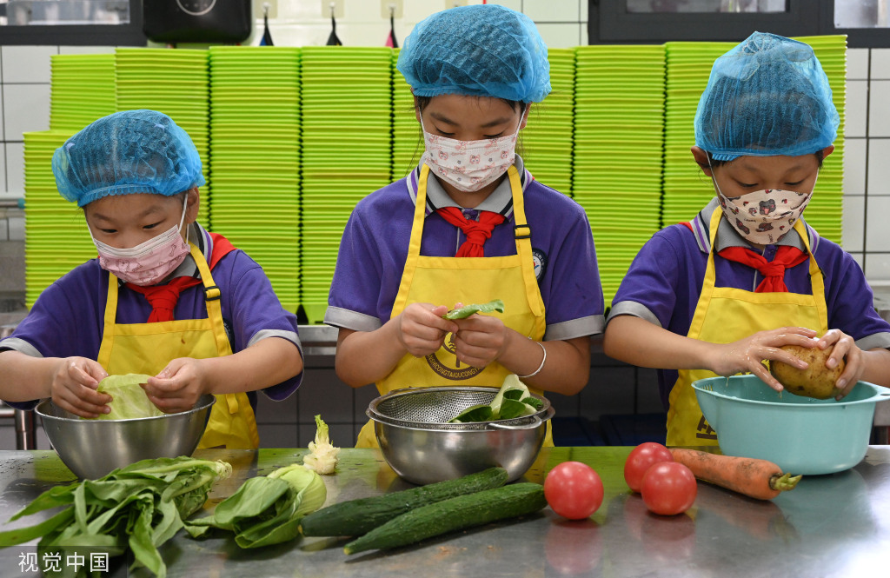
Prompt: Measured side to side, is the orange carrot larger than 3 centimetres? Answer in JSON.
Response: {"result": true}

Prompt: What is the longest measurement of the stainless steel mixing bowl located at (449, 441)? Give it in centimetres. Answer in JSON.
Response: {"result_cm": 22}

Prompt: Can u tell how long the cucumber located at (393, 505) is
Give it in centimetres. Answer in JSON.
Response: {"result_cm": 26}

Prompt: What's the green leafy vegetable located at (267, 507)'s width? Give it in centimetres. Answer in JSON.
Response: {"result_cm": 8}

